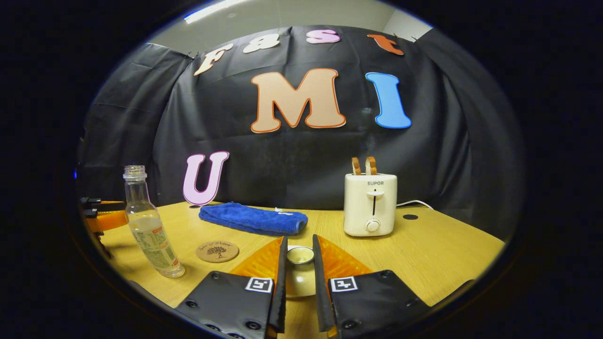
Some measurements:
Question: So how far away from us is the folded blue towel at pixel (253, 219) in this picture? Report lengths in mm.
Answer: 400 millimeters

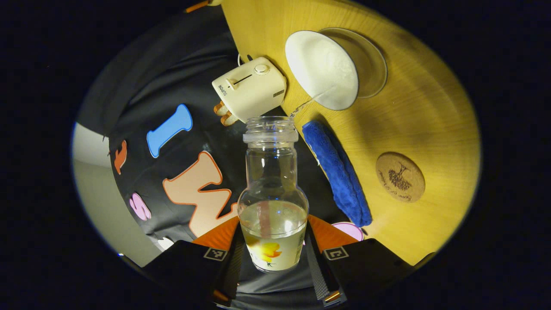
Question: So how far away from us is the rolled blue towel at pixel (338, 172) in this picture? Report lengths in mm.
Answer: 278 millimeters

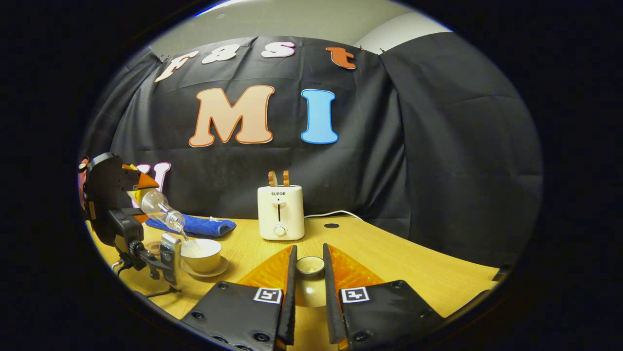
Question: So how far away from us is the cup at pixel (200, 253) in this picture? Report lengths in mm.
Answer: 223 millimeters

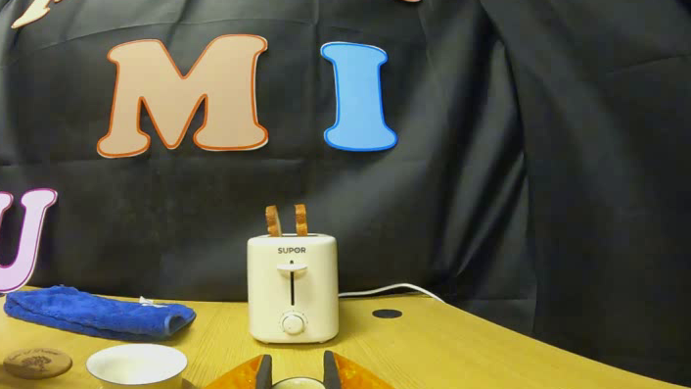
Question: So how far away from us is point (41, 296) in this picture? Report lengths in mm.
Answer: 339 millimeters

